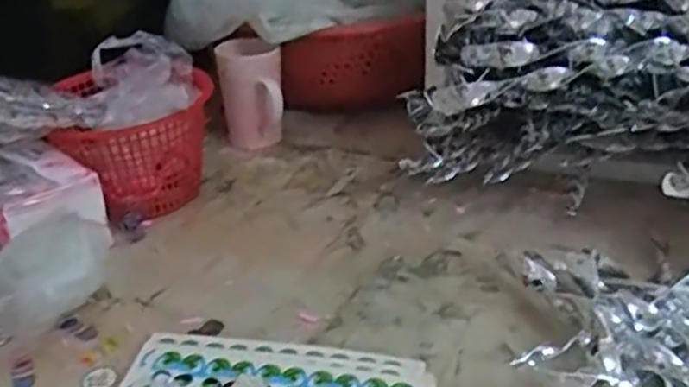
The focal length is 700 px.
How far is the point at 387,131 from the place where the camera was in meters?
0.919

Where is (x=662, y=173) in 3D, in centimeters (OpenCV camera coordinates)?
(34.4, -2.2, 75.2)

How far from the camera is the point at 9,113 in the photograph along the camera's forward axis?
59.5cm

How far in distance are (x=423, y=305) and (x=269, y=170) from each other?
1.034 ft

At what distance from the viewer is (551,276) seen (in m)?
0.567

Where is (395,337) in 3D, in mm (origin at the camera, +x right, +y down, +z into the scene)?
(42, 117, 566)

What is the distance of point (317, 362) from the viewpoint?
1.738 ft

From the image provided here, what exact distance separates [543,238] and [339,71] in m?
0.366

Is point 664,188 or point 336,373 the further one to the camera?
point 664,188

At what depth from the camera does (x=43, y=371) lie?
55.5 cm

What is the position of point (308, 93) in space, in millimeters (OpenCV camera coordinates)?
(-48, -134, 933)

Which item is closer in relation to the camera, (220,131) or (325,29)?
(325,29)

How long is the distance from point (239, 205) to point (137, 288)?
174 millimetres

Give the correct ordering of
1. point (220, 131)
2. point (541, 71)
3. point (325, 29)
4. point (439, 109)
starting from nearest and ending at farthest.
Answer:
point (541, 71) < point (439, 109) < point (325, 29) < point (220, 131)

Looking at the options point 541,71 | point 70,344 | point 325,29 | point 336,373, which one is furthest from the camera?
point 325,29

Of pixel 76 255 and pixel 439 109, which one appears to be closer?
pixel 76 255

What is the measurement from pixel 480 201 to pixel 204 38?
0.407 metres

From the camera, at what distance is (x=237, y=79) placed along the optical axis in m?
0.851

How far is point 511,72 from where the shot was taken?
2.282 feet

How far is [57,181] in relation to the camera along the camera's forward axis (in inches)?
25.72

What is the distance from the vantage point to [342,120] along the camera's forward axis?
958 millimetres

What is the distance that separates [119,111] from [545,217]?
1.476ft

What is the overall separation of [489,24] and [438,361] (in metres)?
0.349
